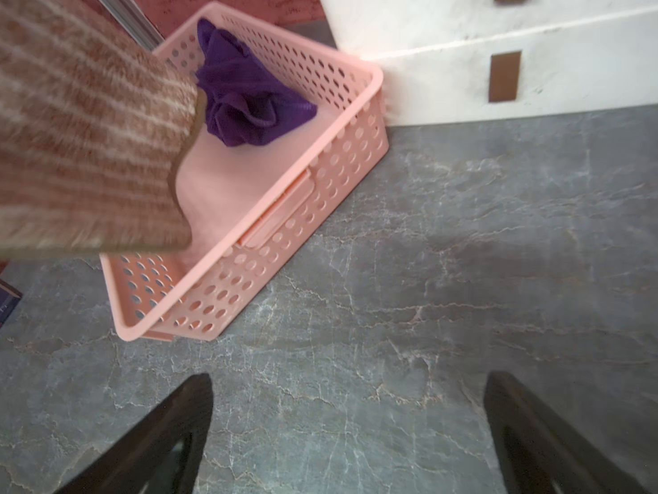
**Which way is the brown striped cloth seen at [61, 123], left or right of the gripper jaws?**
left

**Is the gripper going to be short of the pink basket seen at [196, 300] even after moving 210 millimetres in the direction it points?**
no

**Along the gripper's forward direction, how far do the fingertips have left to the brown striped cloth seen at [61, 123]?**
11.2 centimetres

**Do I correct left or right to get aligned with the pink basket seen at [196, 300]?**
left

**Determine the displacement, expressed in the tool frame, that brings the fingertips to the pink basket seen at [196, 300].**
left 11.4 centimetres, down 6.4 centimetres, forward 11.6 centimetres

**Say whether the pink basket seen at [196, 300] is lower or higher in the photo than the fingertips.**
higher

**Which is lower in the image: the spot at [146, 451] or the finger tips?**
the spot at [146, 451]

